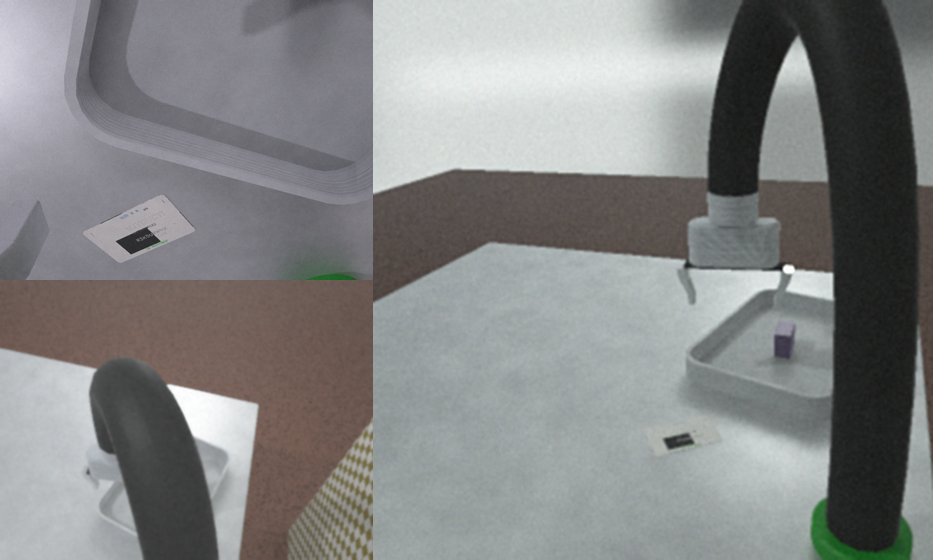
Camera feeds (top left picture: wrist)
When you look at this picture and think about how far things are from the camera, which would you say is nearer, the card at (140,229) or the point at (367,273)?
card at (140,229)

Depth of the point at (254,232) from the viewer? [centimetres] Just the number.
27.7

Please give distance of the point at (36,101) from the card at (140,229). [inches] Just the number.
5.4

